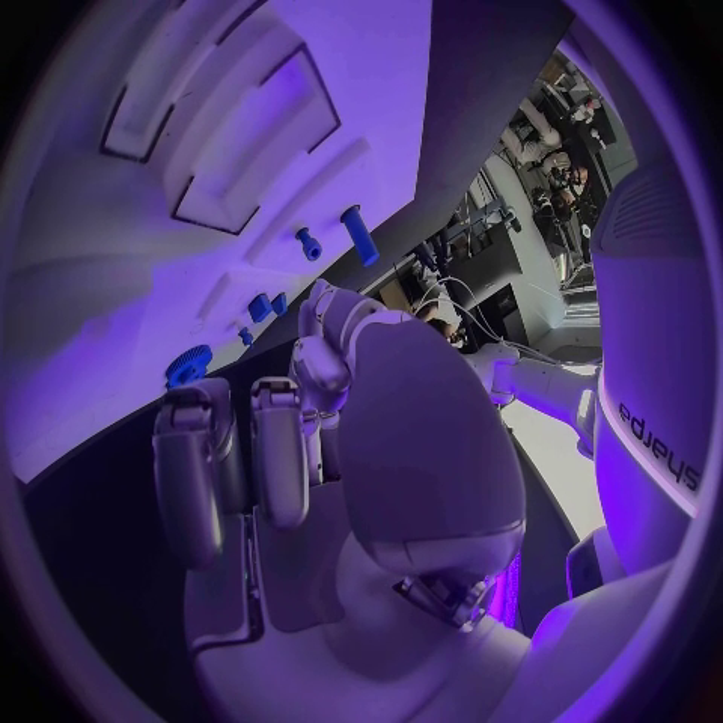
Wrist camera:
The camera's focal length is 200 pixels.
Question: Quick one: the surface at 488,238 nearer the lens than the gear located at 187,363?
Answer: No.

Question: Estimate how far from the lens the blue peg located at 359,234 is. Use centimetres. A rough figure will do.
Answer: About 17 cm.

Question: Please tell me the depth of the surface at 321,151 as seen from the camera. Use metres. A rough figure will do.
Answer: About 0.09 m.

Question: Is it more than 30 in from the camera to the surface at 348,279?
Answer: No.

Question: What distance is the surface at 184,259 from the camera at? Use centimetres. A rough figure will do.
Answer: About 9 cm.

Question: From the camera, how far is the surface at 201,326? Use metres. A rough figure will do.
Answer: About 0.17 m.

